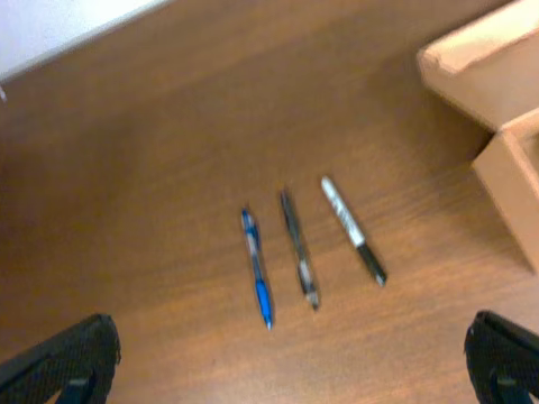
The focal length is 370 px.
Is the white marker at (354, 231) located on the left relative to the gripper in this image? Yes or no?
No
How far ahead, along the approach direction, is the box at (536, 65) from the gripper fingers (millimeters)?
293 mm along the approach axis.
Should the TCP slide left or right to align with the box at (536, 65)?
I'd say right.
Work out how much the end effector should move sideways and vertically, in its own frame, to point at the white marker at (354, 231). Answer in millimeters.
You'd move 65 mm right and 136 mm down.
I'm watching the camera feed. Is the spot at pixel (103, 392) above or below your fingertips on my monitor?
In the 2D image, the spot at pixel (103, 392) is below the fingertips.
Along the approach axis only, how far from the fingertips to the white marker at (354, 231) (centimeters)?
Something like 28.1 cm.
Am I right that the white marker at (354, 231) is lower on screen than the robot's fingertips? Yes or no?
No.
